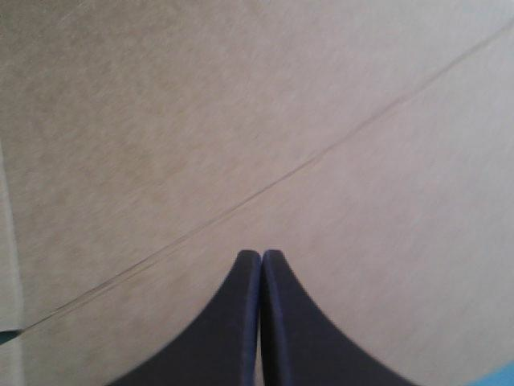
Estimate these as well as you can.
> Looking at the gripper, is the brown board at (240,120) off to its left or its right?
Left
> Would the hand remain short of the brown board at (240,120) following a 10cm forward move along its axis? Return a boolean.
True
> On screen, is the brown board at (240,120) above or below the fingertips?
Above
